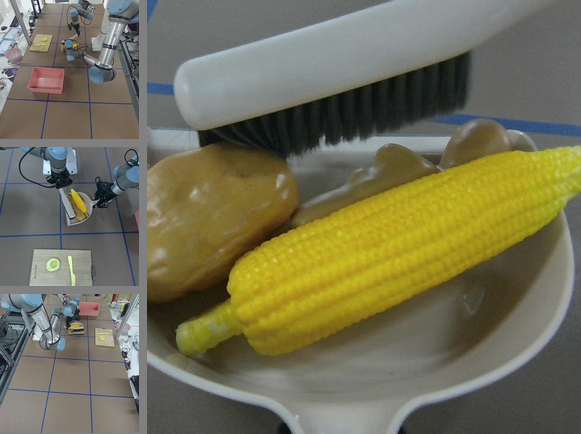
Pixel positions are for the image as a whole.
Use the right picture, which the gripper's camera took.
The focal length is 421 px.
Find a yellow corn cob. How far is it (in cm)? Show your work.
Position in the image: (409, 243)
Edges: (366, 199), (411, 297)
Apparent size = √((411 − 366)² + (297 − 199)²) = 108 px
Physical size ≈ 4.6 cm
Depth = focal length × physical size / apparent size = 421 × 4.6 / 108 = 17.9 cm
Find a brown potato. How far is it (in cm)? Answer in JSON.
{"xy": [202, 218], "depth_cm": 18.3}
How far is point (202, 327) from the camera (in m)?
0.171
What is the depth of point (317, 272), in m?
0.168
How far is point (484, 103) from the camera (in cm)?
30.0
